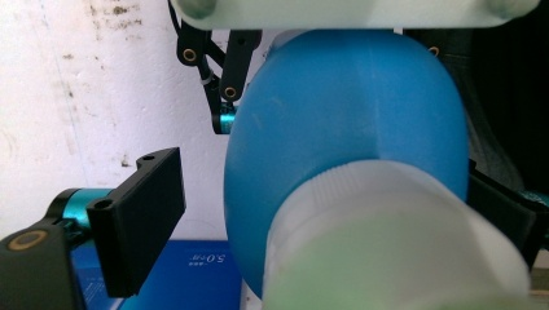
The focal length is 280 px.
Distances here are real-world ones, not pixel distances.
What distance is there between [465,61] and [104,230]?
1.346 feet

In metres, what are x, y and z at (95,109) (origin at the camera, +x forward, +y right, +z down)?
(0.252, -0.162, -0.042)

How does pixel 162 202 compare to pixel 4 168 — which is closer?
pixel 162 202

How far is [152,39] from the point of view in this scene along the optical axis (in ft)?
0.766

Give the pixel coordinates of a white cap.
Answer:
(394, 238)

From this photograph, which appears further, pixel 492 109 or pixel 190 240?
pixel 492 109

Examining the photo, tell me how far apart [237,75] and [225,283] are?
194mm

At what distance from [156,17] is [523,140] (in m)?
0.392

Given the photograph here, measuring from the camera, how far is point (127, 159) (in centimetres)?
27.0

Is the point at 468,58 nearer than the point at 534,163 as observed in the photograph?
No

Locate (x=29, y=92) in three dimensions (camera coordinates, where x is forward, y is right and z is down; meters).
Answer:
(0.245, -0.215, -0.055)

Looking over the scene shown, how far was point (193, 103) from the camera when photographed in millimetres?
253

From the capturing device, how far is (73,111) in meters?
0.252

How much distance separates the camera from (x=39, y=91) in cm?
24.5

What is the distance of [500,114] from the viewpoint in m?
0.316

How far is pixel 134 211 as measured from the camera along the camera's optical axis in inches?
2.86

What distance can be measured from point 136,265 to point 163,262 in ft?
0.716

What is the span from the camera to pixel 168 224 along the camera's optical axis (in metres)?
0.094
